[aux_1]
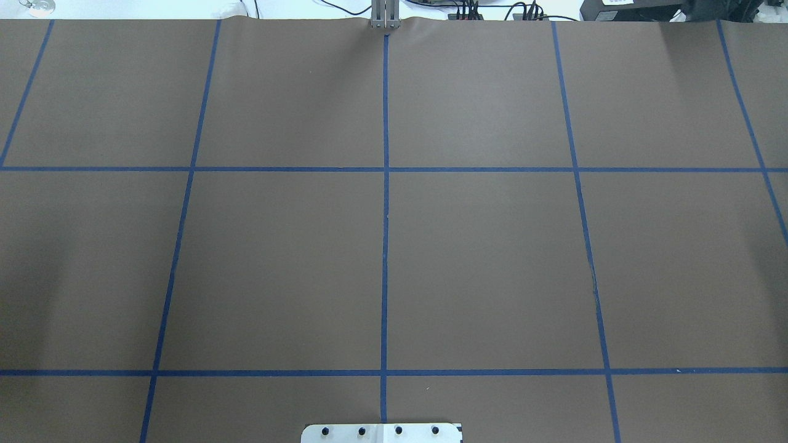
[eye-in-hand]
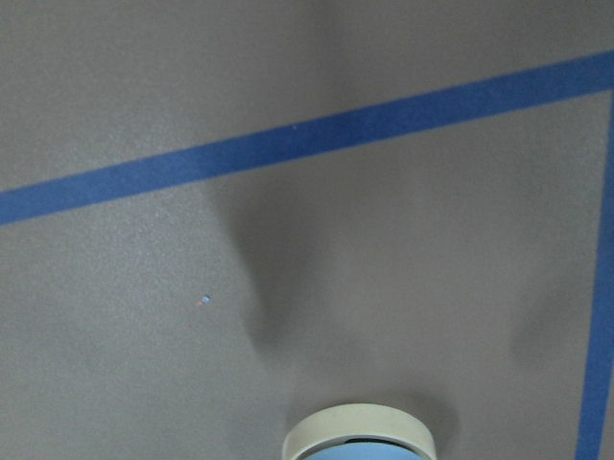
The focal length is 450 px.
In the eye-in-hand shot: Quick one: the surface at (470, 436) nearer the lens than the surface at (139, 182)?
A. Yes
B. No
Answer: B.
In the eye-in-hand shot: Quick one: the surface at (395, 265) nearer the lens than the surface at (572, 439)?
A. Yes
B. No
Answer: A.
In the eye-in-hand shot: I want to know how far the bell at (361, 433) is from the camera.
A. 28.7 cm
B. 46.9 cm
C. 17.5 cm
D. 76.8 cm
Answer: C.
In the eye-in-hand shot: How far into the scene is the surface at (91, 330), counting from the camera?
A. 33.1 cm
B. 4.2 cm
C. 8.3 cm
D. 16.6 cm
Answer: D.
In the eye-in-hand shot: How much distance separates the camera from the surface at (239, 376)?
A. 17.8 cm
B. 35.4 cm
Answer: A.
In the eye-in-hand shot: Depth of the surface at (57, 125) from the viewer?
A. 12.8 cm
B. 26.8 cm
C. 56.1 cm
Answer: A.
